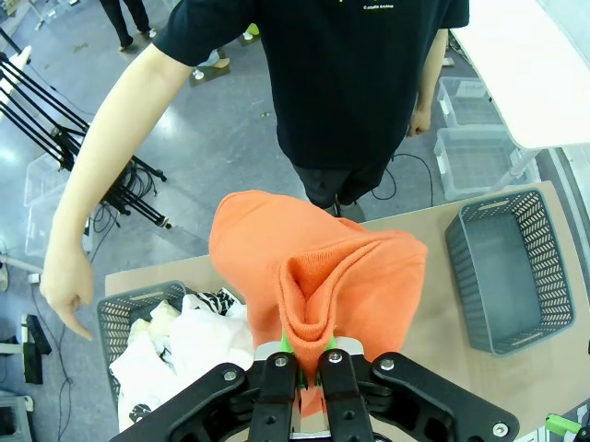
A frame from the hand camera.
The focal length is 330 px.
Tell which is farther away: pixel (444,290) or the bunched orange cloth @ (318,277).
pixel (444,290)

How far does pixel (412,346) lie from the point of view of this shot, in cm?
62.9

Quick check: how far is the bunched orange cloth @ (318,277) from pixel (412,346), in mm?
590

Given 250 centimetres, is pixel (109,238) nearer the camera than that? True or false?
true

